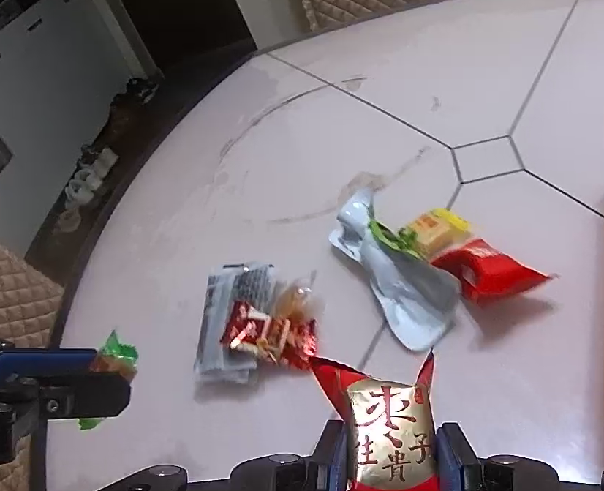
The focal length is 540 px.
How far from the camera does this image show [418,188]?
0.382 meters

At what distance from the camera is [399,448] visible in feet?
0.418

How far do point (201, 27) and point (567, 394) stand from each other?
3170 millimetres

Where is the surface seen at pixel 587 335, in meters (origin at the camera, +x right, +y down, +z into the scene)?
(0.145, 0.044, 0.249)

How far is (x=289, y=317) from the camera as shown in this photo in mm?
318

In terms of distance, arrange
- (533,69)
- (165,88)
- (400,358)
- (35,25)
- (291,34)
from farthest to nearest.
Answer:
(165,88), (35,25), (291,34), (533,69), (400,358)

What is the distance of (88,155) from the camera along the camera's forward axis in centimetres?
257.0

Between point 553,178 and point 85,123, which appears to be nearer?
point 553,178

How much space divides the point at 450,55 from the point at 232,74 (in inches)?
11.89

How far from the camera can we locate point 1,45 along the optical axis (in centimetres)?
212.5

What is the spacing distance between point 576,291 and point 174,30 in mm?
3216

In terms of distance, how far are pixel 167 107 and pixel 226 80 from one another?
2.255 metres

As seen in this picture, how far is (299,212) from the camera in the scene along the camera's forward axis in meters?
0.416

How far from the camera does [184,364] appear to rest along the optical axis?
349 mm

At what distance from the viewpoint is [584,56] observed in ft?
1.434

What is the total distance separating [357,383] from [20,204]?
236.8cm

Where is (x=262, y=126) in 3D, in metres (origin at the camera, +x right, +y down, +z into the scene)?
(-0.041, -0.120, 0.545)

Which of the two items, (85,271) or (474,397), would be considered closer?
(474,397)

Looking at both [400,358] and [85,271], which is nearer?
[400,358]

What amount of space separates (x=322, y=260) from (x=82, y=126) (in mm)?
2623

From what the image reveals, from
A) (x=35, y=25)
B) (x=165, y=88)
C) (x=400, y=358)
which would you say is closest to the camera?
(x=400, y=358)

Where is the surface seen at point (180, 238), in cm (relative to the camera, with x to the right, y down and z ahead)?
(-10.3, -0.7, 45.8)

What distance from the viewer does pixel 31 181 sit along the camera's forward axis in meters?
2.223
